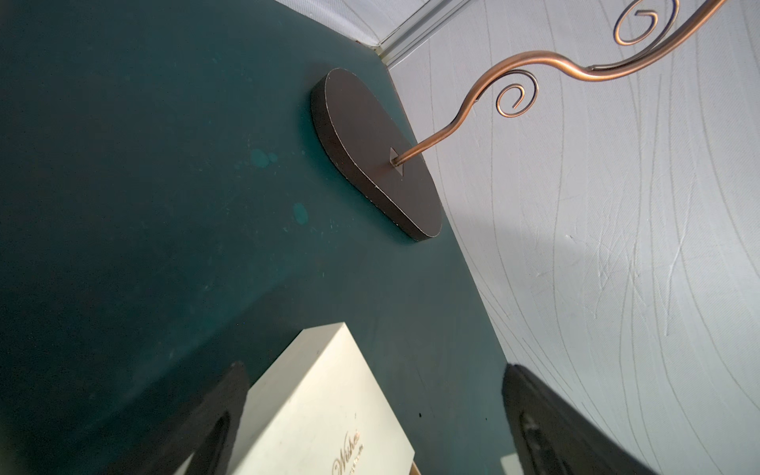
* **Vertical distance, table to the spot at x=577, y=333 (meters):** 0.12
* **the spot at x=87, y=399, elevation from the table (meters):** 0.00
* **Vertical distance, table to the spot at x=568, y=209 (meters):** 0.16
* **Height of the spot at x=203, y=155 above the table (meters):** 0.00
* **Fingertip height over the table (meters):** 0.07
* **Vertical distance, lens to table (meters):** 0.14
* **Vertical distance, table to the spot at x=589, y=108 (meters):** 0.22
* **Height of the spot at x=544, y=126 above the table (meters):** 0.17
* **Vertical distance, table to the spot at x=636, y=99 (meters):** 0.27
